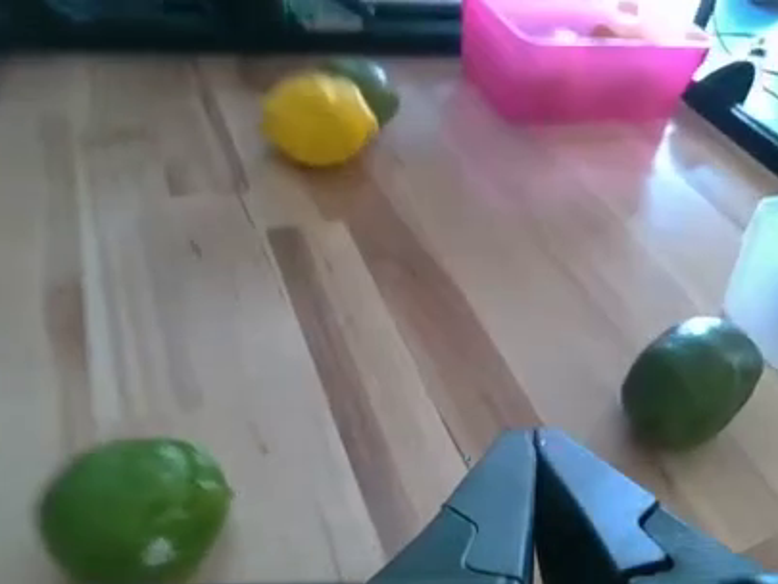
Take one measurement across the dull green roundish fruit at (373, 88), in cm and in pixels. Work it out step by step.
Real size ≈ 4.9 cm
Opposite edges: (341, 58), (396, 111)
Size in pixels = √((396 - 341)² + (111 - 58)²) = 76 px
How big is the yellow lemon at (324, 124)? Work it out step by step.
Real size ≈ 6.0 cm
Opposite edges: (281, 82), (355, 155)
Size in pixels = √((355 - 281)² + (155 - 82)²) = 104 px
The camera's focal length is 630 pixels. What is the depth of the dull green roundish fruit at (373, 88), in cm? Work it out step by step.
Depth = focal length · real size / size in pixels = 630 · 4.9 / 76 = 40.6 cm
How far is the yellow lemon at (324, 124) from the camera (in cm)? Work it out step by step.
Depth = focal length · real size / size in pixels = 630 · 6.0 / 104 = 36.3 cm
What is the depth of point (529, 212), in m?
0.406
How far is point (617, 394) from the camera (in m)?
0.307
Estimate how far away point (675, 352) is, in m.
0.271
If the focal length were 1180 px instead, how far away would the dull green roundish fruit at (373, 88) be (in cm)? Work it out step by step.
Depth = focal length · real size / size in pixels = 1180 · 4.9 / 76 = 76.1 cm
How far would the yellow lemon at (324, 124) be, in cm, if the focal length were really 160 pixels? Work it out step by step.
Depth = focal length · real size / size in pixels = 160 · 6.0 / 104 = 9.2 cm
